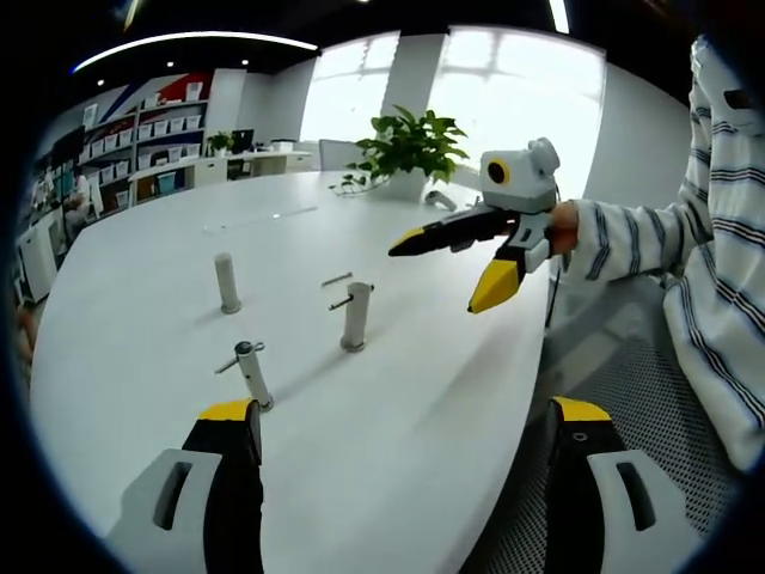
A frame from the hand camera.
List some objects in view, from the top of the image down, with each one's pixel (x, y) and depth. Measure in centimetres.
- black computer monitor: [243, 140]; 258.6 cm
- green potted plant: [220, 142]; 209.7 cm
- green potted plant: [407, 152]; 80.3 cm
- gray office chair: [335, 154]; 131.8 cm
- metal cylinder: [231, 303]; 23.1 cm
- metal cylinder: [356, 312]; 21.2 cm
- metal cylinder: [245, 352]; 12.8 cm

